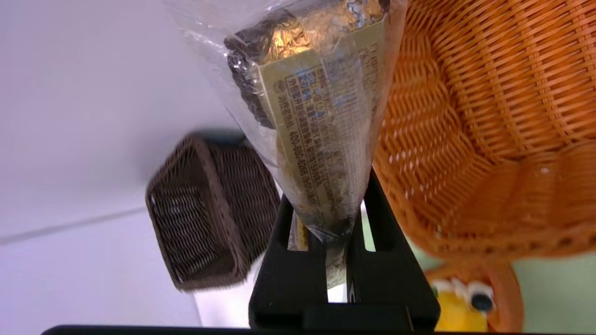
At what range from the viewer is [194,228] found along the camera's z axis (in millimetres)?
594

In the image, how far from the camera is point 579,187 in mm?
154

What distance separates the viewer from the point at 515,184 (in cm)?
18.7

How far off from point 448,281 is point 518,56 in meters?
0.16

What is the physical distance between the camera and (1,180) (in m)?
0.35

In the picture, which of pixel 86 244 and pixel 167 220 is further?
pixel 86 244

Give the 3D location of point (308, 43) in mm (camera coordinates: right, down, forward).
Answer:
(1, -24, 57)

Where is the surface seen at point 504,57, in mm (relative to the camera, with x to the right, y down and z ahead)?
(137, -75, 201)

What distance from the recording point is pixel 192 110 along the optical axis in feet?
1.08

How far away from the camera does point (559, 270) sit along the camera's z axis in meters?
0.21

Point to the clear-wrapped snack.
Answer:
(316, 135)

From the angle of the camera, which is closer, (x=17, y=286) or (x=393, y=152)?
(x=393, y=152)

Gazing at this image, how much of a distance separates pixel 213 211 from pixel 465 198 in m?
0.48

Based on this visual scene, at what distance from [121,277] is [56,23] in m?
0.68

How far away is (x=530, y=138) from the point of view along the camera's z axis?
200 mm

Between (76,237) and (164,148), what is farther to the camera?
(76,237)

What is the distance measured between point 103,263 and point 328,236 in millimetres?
774

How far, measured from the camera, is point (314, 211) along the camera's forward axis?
0.09 metres
